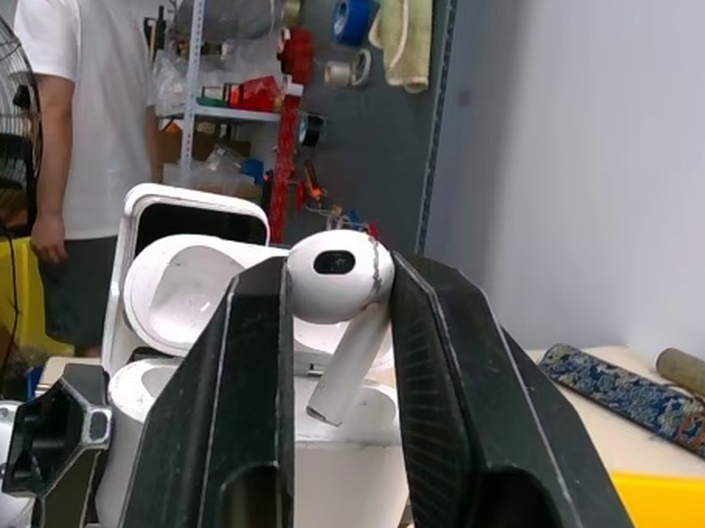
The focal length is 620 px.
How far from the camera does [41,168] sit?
1198 mm

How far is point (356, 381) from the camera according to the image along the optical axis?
0.350ft

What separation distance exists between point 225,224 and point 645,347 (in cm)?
92.6

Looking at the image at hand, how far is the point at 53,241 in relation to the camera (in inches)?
48.51

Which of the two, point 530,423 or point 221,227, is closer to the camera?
point 530,423

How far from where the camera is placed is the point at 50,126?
1.185m

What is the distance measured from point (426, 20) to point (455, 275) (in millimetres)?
1017

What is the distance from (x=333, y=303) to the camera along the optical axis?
3.68 inches

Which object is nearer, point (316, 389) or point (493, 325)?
point (493, 325)

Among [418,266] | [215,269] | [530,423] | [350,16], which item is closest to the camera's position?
[530,423]

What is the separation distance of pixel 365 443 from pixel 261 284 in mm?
41

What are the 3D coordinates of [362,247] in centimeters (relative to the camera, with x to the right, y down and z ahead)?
(0.1, -0.3, 9.6)

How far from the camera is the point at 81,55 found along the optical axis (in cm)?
121.5

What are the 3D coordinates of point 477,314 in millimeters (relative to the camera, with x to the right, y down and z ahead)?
(15, 6, 76)

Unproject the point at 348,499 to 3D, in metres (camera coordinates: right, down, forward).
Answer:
(-0.001, 0.040, 0.108)

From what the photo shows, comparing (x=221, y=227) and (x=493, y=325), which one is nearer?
(x=493, y=325)

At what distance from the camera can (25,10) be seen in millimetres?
1149

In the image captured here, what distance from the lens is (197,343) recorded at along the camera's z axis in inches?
2.89

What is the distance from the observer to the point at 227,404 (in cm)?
6.3

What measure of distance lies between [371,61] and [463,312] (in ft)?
3.824

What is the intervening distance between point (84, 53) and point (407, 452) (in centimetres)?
135.4

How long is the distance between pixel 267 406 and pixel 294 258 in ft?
0.119

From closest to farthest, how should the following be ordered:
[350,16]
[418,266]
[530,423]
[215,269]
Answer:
[530,423]
[418,266]
[215,269]
[350,16]
